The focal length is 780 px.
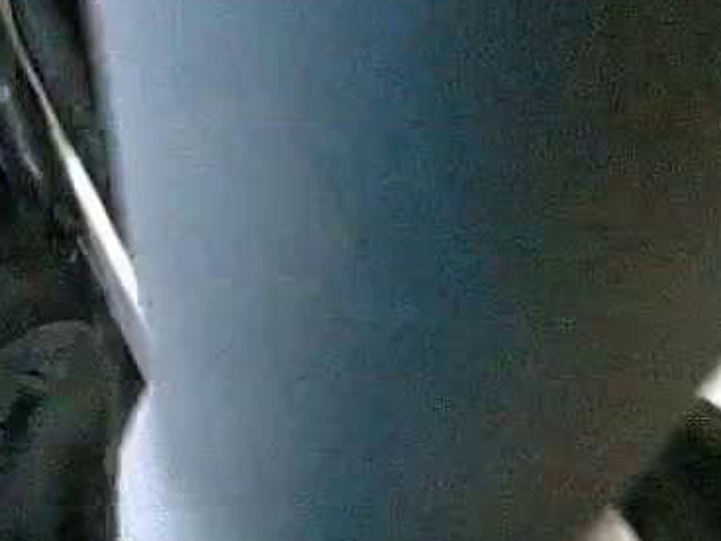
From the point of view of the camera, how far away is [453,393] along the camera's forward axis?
2.04 inches

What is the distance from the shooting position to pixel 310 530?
6.0 cm

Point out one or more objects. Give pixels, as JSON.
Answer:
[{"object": "tube", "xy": [422, 279]}]

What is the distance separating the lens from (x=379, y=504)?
0.058m

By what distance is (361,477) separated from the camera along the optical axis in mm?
56

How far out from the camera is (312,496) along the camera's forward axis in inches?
2.27
